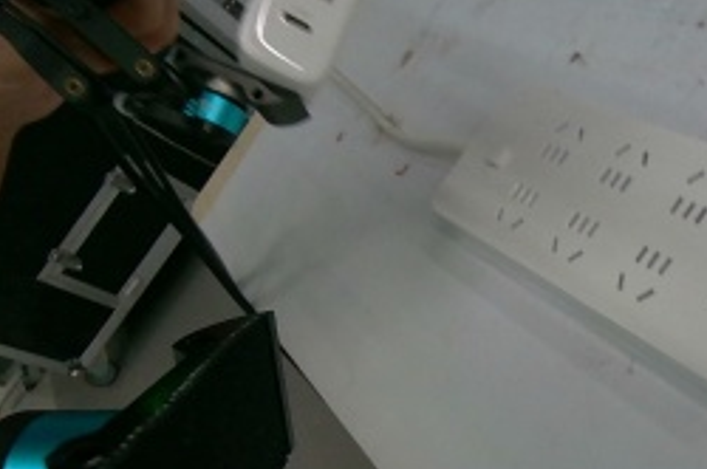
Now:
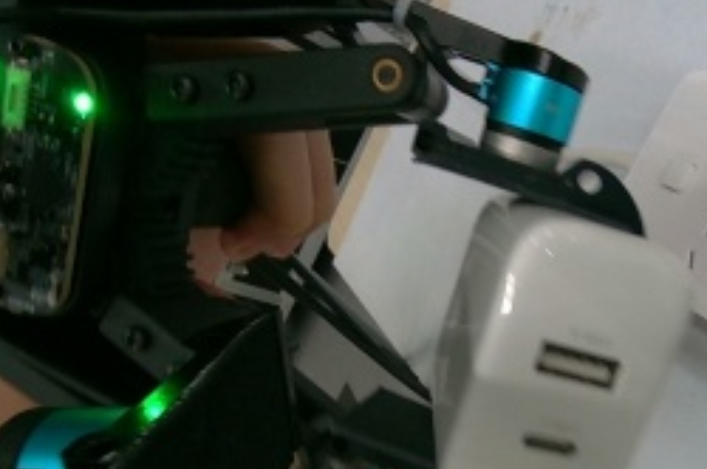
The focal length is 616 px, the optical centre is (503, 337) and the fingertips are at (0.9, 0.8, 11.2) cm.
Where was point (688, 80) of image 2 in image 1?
[515, 94]
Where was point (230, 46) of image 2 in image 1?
out of view
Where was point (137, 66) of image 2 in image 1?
out of view
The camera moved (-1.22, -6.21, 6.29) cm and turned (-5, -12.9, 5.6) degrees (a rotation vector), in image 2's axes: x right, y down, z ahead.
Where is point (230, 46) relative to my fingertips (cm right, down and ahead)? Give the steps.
In image 1: out of view, so can't triangulate
Estimated depth ≈ 10.4 cm
Right of the camera = (x − centre x) × depth / focal length = (230 − 503) × 10.4 / 616 = -4.6 cm
Down from the camera = (y − centre y) × depth / focal length = (46 − 337) × 10.4 / 616 = -4.9 cm
From the fingertips = (right, down, depth) − fingertips = (-4.6, -4.9, 10.4) − (0.9, 0.8, 11.2) = (-5.5, -5.7, -0.8) cm
Would the fingertips close on that exact spot? no
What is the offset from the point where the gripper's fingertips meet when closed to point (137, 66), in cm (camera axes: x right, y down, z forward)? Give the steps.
In image 1: out of view, so can't triangulate
Estimated depth ≈ 9.8 cm
Right of the camera = (x − centre x) × depth / focal length = (137 − 503) × 9.8 / 616 = -5.8 cm
Down from the camera = (y − centre y) × depth / focal length = (66 − 337) × 9.8 / 616 = -4.3 cm
From the fingertips = (right, down, depth) − fingertips = (-5.8, -4.3, 9.8) − (0.9, 0.8, 11.2) = (-6.7, -5.1, -1.4) cm
Would the fingertips close on that exact spot? no
